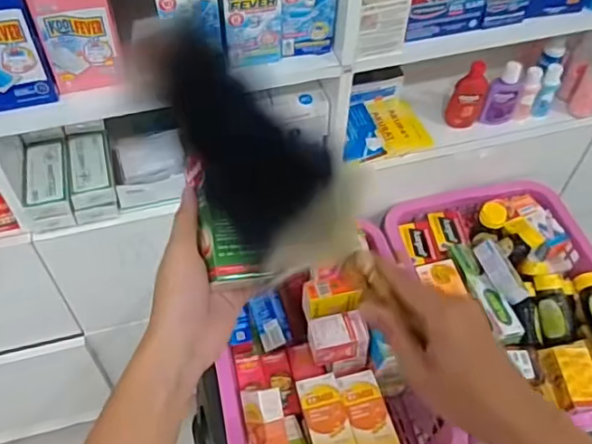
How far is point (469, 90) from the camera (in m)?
0.926
